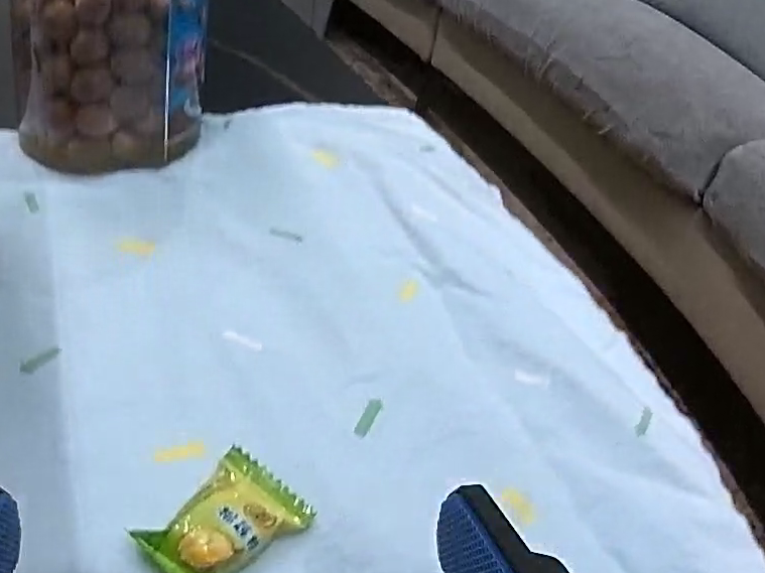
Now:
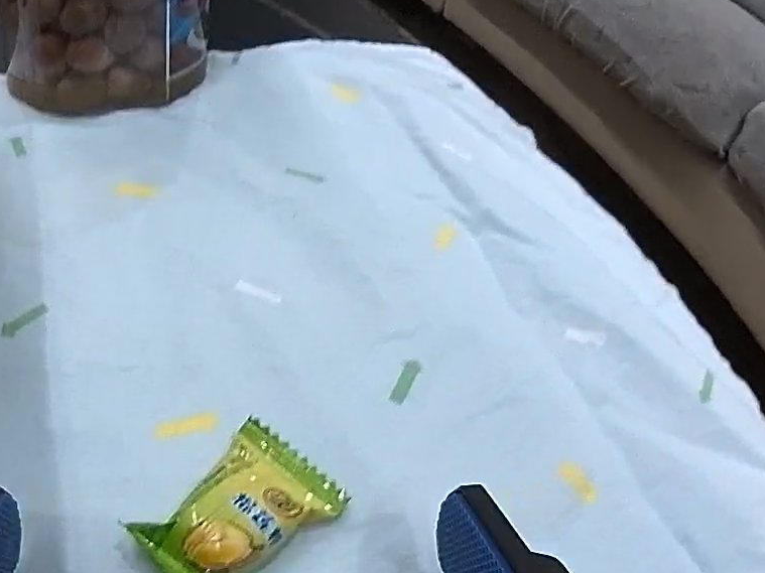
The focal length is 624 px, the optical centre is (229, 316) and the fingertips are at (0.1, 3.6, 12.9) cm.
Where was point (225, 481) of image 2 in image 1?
[212, 497]
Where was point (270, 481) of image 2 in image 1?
[249, 498]
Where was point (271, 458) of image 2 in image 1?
[251, 479]
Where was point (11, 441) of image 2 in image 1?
[30, 462]
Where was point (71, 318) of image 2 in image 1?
[81, 359]
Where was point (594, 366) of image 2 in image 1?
[538, 404]
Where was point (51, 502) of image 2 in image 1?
[66, 513]
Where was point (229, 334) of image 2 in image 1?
[217, 376]
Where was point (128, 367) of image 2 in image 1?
[131, 401]
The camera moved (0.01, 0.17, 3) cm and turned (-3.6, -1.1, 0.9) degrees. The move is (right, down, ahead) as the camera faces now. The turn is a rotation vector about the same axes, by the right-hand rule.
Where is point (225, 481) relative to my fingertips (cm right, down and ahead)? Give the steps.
Match in image 1: (212, 497)
Lens distortion: too large to triangulate
Estimated depth ≈ 13.4 cm
Right of the camera = (x - centre x) · depth / focal length = (225 - 229) · 13.4 / 624 = -0.1 cm
Down from the camera = (y - centre y) · depth / focal length = (481 - 316) · 13.4 / 624 = 3.5 cm
Offset = (right, down, depth) - fingertips = (-0.1, 3.5, 13.4) - (0.1, 3.6, 12.9) = (-0.2, -0.1, 0.5) cm
Would closing now pinch that exact spot? yes
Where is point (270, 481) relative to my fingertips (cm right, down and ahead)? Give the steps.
Match in image 1: (249, 498)
Lens distortion: small
Corrected for the turn = (249, 498) rotated by (3.6, 1.1, -0.9) degrees = (263, 456)
Shift in y = 456 - 481 = -25 px
Pixels from centre = 456 - 316 = 140 px
Depth = (focal length · move down - pixels from centre · move ahead) / shift = (624 · 0.17 - 140 · 3) / (-25) = (106.08 - 420) / (-25) = -313.92 / (-25) = 12.6 cm
Right of the camera = (x - centre x) · depth / focal length = (270 - 229) · 12.6 / 624 = 0.8 cm
Down from the camera = (y - centre y) · depth / focal length = (481 - 316) · 12.6 / 624 = 3.3 cm
Offset = (right, down, depth) - fingertips = (0.8, 3.3, 12.6) - (0.1, 3.6, 12.9) = (0.7, -0.3, -0.3) cm
Would closing now pinch that exact spot? yes
